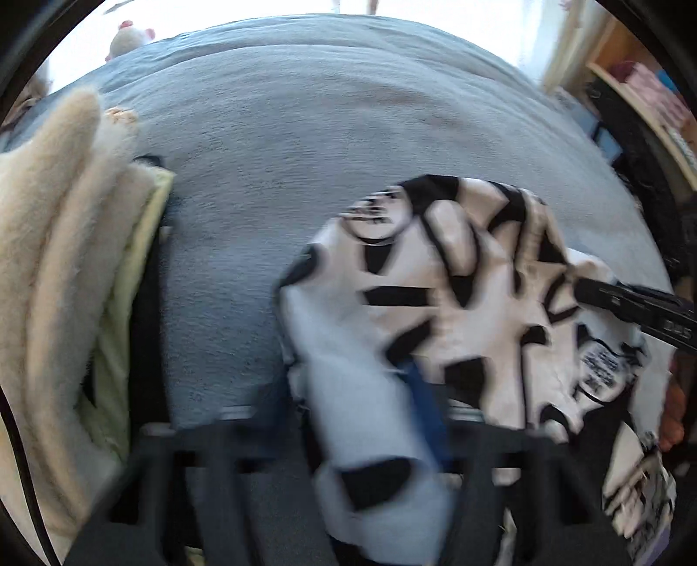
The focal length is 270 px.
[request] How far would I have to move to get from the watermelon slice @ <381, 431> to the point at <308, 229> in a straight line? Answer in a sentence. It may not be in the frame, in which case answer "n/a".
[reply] n/a
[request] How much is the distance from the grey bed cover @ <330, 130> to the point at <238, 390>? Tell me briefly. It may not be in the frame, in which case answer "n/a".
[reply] 16.1 centimeters or so.
